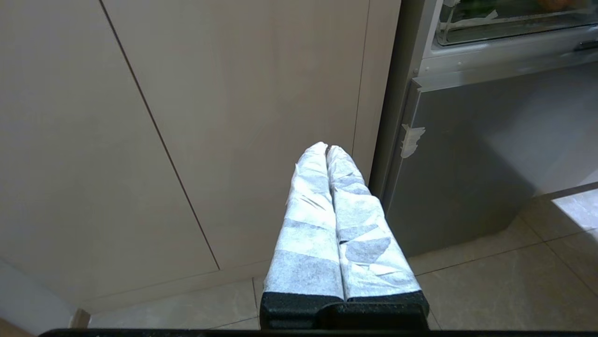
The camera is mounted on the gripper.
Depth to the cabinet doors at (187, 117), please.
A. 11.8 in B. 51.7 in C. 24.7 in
C
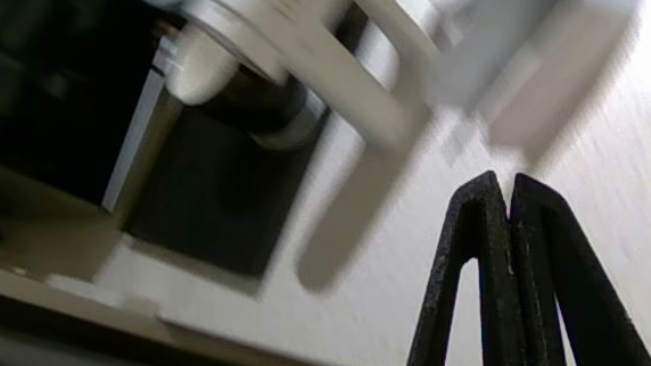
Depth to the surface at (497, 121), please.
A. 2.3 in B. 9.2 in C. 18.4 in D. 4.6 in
C
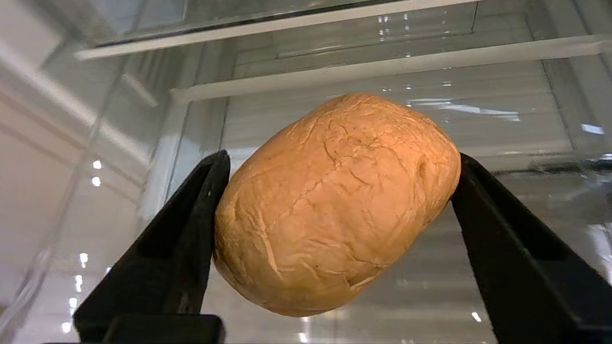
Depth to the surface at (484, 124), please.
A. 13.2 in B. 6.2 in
A
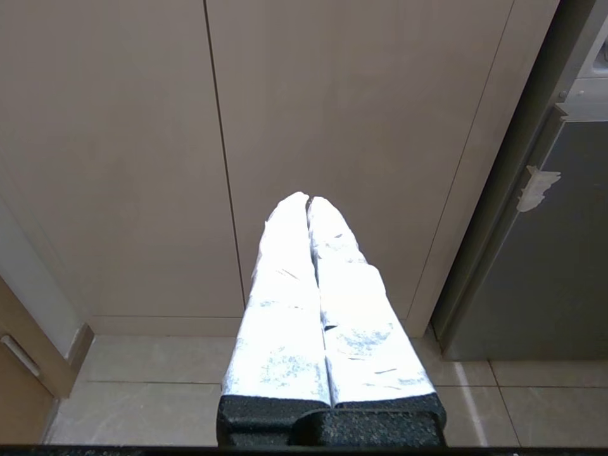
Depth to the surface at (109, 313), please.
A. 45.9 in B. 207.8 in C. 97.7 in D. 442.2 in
A
